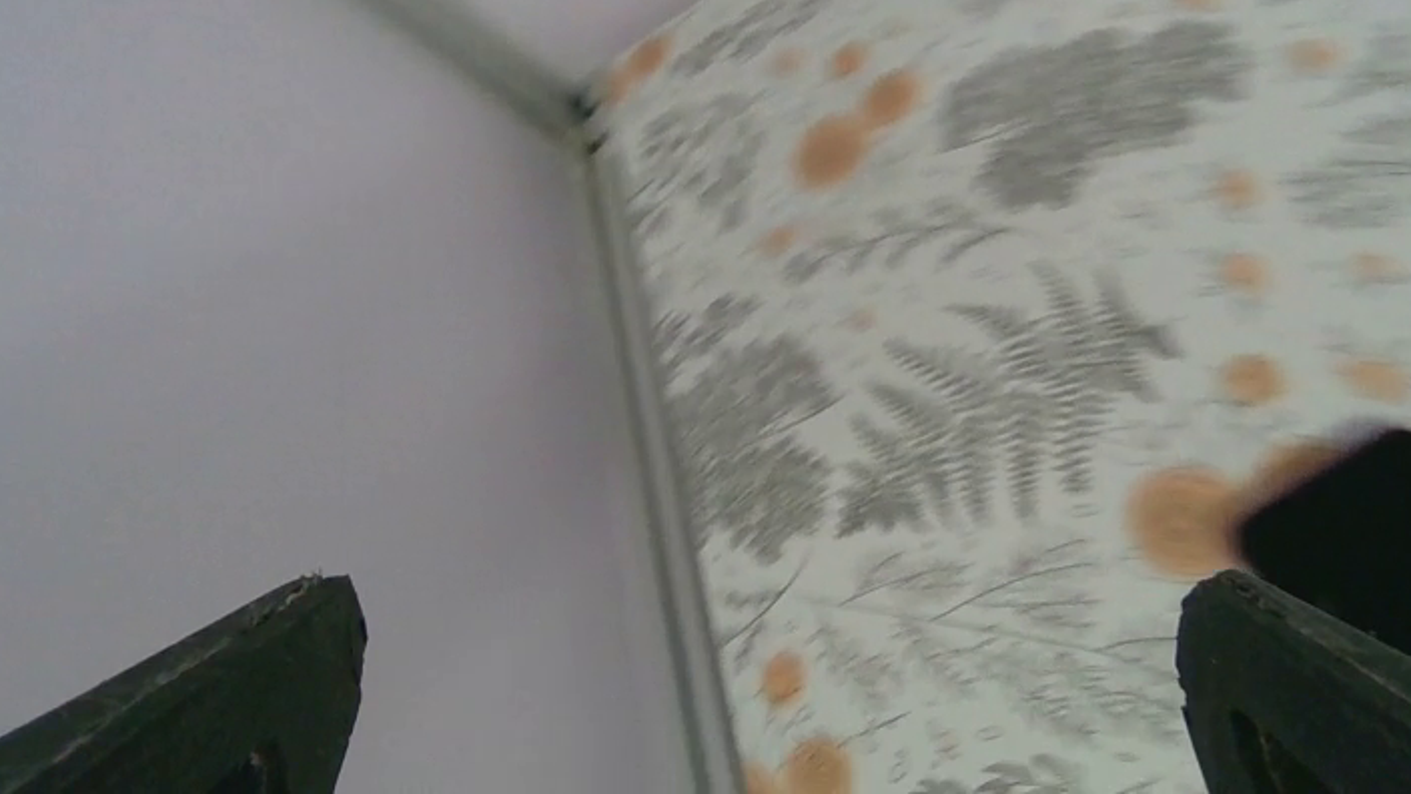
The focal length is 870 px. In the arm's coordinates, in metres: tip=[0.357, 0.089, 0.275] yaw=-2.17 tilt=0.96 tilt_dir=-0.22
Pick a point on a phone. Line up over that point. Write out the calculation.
Phone: at (1387, 544)
Where the gripper would land: (1125, 675)
Error right in the image ≈ 0.088 m
Error up in the image ≈ 0.038 m
Image right, in the arm's axes = (cos(yaw), sin(yaw)) = (cos(-2.17), sin(-2.17)) = (-0.564, -0.826)
Image up, in the arm's axes = (-sin(yaw), cos(yaw)) = (0.826, -0.564)
Move = error right · image right + error up · image up = 0.088 · (-0.564, -0.826) + 0.038 · (0.826, -0.564) = (-0.018, -0.094) m
New position = tip + move = (0.357, 0.089) + (-0.018, -0.094) = (0.339, -0.005) m
Distance to move = √((-0.018)² + (-0.094)²) = 0.096 m
Lined up already (within 0.02 m)? 0.096 ≥ 0.02, so no
